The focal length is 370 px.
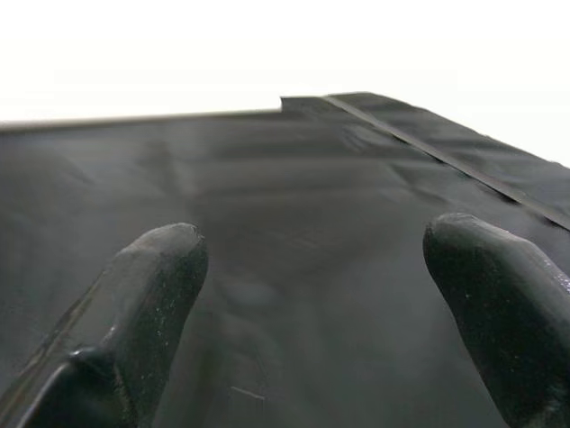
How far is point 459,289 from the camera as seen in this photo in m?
0.083

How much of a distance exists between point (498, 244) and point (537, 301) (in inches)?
0.59

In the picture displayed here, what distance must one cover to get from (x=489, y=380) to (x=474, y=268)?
0.074 ft

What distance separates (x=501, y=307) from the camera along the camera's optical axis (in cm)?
6.8

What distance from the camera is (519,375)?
6.4cm

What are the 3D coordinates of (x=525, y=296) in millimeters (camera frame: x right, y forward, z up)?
(42, 63, -14)

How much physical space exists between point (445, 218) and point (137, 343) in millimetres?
76

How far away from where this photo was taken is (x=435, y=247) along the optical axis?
9.4 cm

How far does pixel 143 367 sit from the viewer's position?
0.065 metres

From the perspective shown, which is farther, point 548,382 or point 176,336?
point 176,336

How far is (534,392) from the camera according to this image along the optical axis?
62 millimetres

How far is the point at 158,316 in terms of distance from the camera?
0.229 ft

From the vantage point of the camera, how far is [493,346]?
0.231ft

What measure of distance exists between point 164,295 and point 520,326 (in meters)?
0.065

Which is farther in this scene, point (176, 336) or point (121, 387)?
point (176, 336)

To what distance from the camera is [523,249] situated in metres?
0.071

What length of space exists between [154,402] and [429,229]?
0.077 m

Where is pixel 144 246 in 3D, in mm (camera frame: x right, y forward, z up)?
(-29, 77, -7)

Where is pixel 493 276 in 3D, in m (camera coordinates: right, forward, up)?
(0.040, 0.071, -0.012)

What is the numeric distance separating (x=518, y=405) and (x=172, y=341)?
6.8 centimetres
